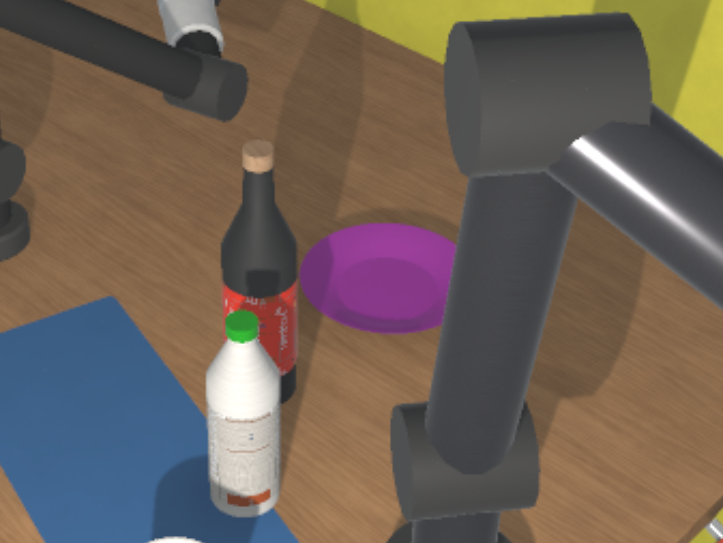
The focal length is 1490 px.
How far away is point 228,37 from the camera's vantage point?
2.164 metres

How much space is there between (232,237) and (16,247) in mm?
402

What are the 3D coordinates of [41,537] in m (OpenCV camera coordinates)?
(-0.303, 0.252, 1.407)

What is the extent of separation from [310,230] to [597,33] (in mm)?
920

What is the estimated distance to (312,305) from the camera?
168.9 cm

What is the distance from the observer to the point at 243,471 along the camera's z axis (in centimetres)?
139.6

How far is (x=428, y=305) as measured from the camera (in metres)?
1.689

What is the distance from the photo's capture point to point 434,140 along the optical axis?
77.36 inches

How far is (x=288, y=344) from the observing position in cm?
151.8

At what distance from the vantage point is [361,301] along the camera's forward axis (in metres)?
1.691

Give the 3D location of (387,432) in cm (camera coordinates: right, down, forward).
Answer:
(2.6, 16.5, 153.4)

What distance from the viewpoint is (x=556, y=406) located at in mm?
1573
